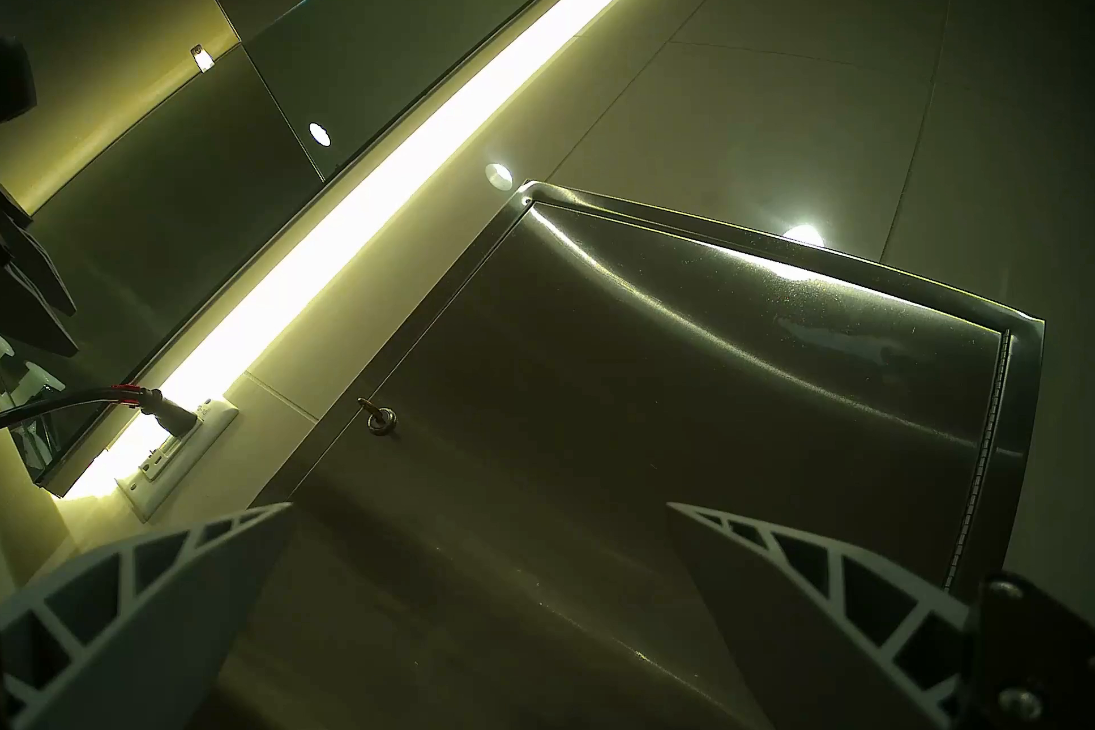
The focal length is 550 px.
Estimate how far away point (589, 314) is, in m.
0.420
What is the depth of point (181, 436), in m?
0.465
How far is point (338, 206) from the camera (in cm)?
55.7
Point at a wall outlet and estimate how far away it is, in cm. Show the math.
Location: (171, 459)
Opposite edges: (130, 502), (217, 398)
Size in the image = √((217 - 130)² + (502 - 398)²) = 136 px
Actual size ≈ 11.4 cm
Distance = focal length · actual size / size in the image = 550 · 11.4 / 136 = 46.1 cm
